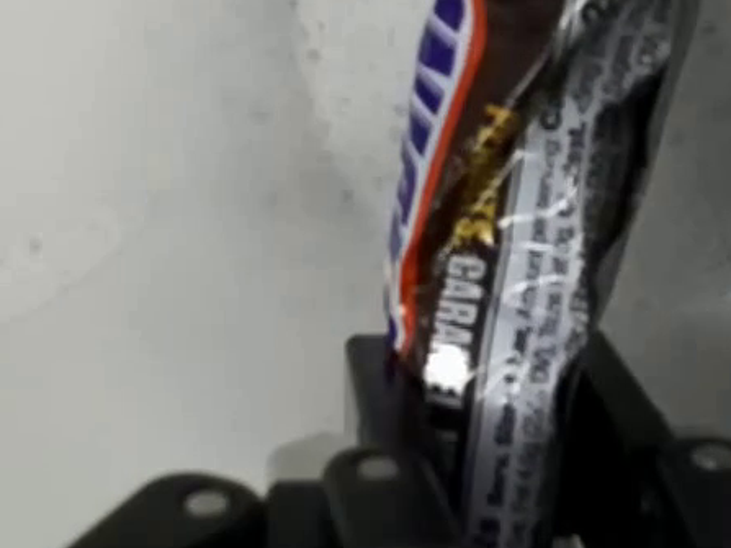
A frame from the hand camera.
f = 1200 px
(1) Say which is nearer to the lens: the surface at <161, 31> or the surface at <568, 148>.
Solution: the surface at <568, 148>
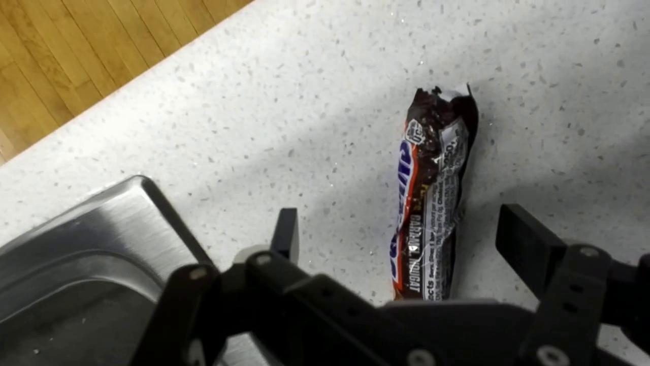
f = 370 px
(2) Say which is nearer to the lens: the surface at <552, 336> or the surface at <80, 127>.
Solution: the surface at <552, 336>
